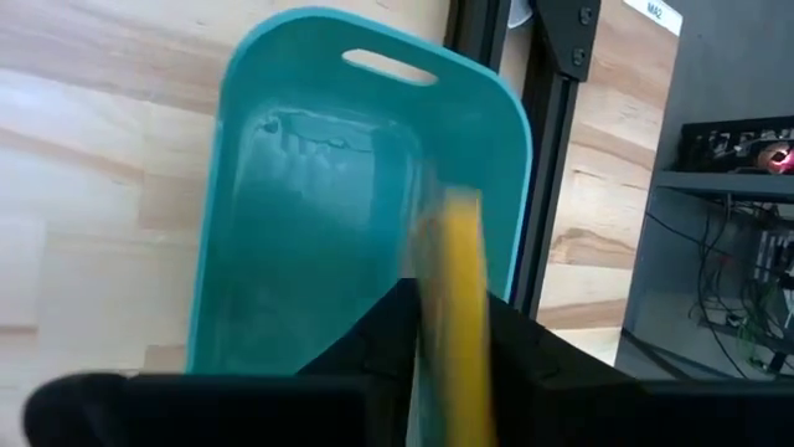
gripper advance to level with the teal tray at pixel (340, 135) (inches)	2.8
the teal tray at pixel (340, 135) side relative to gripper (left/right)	left
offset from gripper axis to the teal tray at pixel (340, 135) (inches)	left by 1.3, up by 1.3
